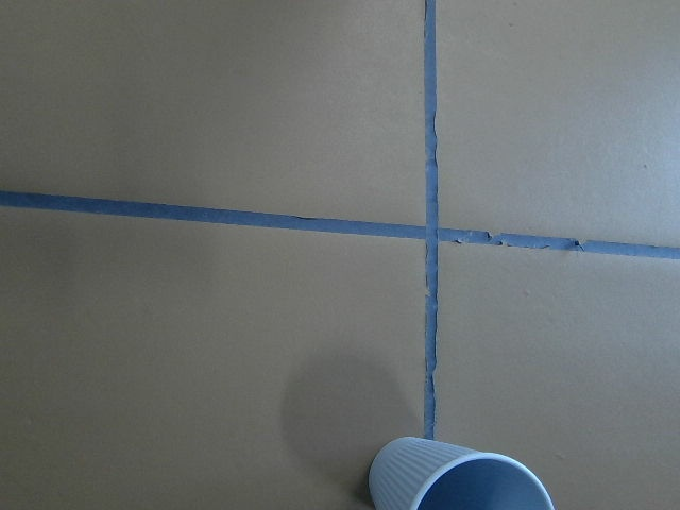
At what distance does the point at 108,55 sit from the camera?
1.114ft

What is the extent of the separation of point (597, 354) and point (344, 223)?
229 mm

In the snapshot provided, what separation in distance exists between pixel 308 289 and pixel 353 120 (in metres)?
0.133

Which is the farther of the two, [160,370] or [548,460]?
[548,460]

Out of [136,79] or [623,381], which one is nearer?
[136,79]

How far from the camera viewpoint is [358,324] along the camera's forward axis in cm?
35.3

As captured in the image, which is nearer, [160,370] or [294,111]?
[160,370]

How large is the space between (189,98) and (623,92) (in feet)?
1.208

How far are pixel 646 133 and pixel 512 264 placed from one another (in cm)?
18.4

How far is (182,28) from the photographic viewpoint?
35.4cm

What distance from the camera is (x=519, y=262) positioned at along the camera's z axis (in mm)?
389

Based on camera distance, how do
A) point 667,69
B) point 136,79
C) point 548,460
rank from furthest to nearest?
point 667,69
point 548,460
point 136,79

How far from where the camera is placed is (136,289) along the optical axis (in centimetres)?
32.3

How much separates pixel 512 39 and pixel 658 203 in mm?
189

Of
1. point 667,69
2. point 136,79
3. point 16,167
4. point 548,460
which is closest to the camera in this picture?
point 16,167

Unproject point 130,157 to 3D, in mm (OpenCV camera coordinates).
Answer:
(-142, -68, 334)

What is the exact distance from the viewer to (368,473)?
340 mm

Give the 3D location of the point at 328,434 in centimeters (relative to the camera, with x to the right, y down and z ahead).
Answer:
(-0.8, 12.0, 33.8)

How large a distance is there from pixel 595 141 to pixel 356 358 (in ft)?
0.910

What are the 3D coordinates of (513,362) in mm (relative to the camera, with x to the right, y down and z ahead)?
(132, 80, 377)

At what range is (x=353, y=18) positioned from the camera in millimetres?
386

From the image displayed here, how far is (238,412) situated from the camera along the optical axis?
0.327m

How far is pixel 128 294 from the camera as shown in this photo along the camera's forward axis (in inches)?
12.66
